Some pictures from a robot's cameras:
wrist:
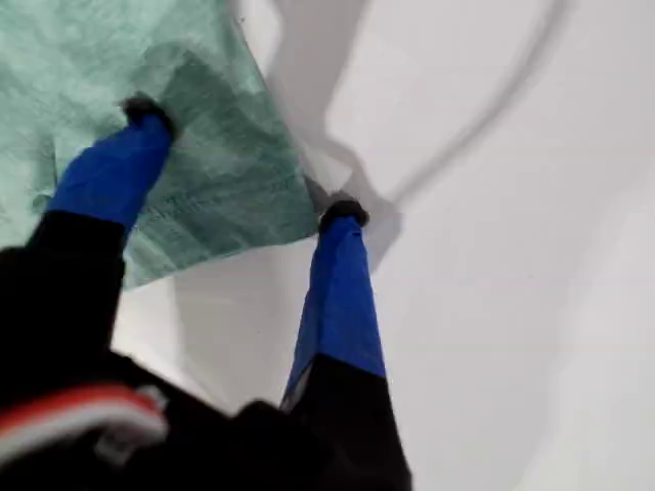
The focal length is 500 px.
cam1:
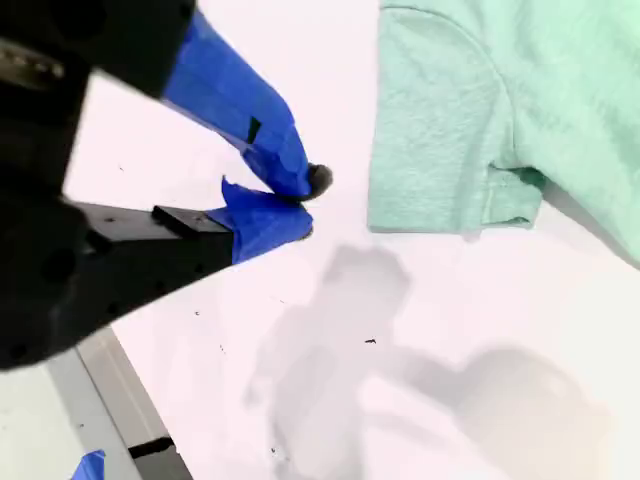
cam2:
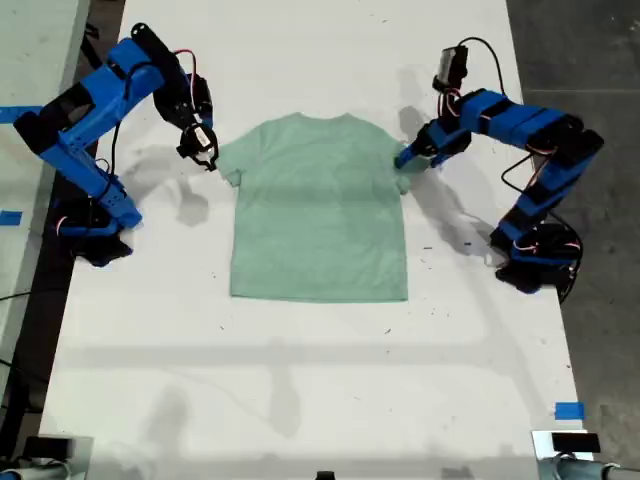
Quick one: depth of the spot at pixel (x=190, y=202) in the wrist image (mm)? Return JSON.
{"result_mm": 160}
